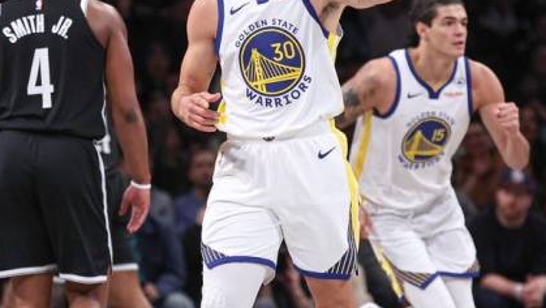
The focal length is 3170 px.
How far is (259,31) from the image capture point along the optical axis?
11.1 meters

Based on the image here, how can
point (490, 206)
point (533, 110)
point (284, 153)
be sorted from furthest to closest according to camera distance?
point (533, 110)
point (490, 206)
point (284, 153)

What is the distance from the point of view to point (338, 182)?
11195 mm

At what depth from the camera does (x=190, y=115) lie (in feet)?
35.8

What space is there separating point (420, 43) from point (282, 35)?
13.1 ft

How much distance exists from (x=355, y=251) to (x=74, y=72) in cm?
174

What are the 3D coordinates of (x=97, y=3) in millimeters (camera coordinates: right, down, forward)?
(-699, -598, 12599)

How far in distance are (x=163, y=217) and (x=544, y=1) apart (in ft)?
30.3

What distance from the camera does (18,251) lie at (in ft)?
40.3

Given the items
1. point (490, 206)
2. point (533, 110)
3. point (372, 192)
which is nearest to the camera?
point (372, 192)

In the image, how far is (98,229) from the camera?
40.9ft

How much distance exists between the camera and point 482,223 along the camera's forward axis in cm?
2065

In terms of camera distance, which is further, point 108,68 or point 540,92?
point 540,92

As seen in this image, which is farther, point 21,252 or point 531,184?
point 531,184

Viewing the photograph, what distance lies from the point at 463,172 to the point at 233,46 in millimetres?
11613

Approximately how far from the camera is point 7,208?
486 inches

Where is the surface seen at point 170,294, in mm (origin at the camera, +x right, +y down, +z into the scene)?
(-651, 886, 20055)

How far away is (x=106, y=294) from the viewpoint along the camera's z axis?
12683 mm

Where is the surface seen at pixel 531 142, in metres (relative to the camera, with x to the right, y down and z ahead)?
(1.95, -0.08, 24.02)

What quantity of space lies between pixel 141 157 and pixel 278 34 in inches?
73.2

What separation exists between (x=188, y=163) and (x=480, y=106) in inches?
321

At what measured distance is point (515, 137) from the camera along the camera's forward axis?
548 inches

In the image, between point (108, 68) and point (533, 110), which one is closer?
point (108, 68)
